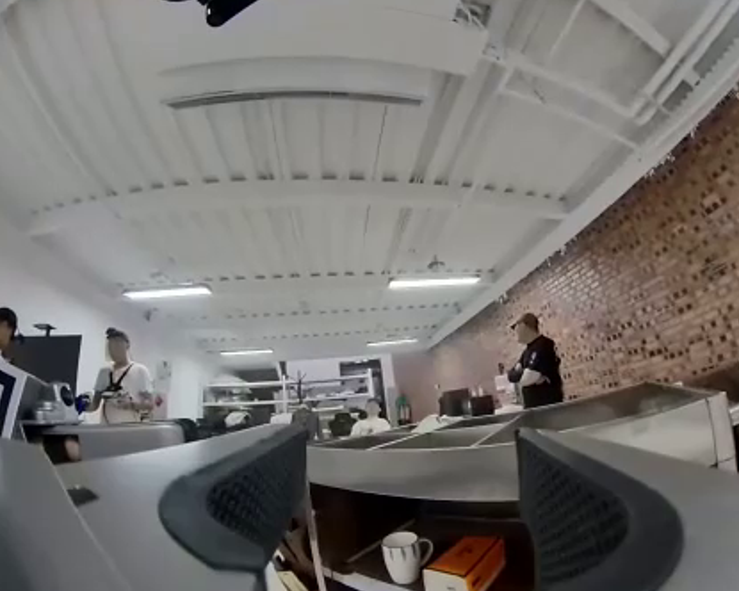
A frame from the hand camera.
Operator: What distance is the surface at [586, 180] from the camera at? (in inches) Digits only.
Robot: 83.6
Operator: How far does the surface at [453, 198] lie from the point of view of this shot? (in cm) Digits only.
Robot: 226.1
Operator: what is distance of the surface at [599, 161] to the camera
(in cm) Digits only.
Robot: 190.1
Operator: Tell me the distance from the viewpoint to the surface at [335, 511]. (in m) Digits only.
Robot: 0.575
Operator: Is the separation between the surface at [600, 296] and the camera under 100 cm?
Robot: no
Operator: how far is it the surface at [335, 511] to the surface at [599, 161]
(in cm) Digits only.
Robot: 326.1
